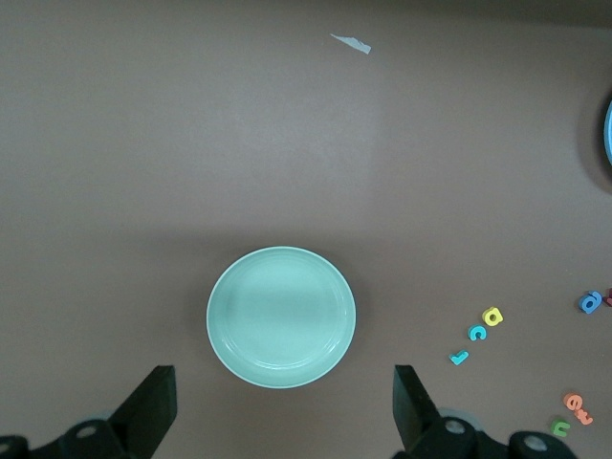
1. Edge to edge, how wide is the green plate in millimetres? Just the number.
198
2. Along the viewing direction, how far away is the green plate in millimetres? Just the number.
515
